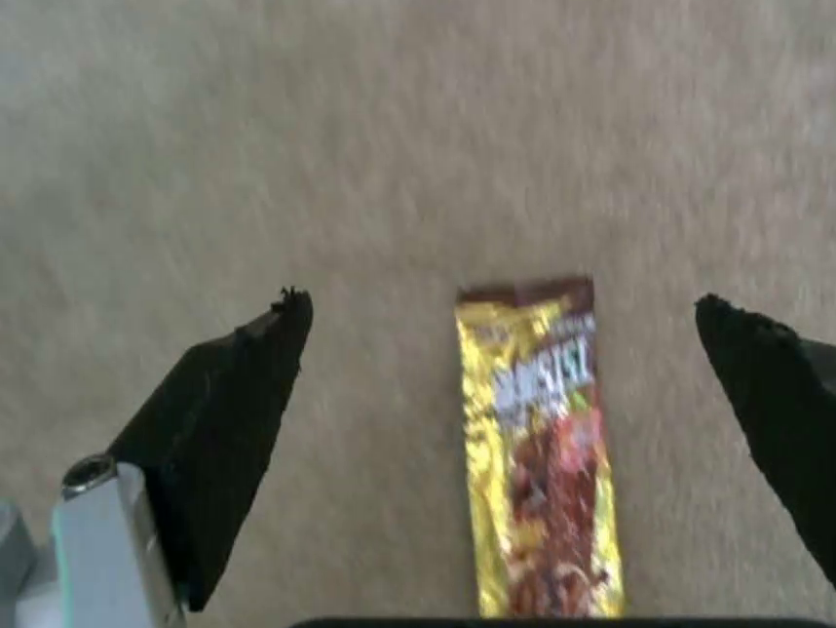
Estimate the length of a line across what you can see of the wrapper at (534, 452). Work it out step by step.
True size ≈ 7.2 cm
Opposite edges: (466, 460), (605, 445)
Size in the image = √((605 - 466)² + (460 - 445)²) = 140 px
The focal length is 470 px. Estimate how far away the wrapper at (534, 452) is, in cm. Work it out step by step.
Depth = focal length · true size / size in the image = 470 · 7.2 / 140 = 24.2 cm
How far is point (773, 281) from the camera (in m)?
0.27
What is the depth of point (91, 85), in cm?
26.9
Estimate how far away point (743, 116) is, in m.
0.29
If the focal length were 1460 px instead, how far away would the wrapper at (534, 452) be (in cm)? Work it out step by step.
Depth = focal length · true size / size in the image = 1460 · 7.2 / 140 = 75.1 cm
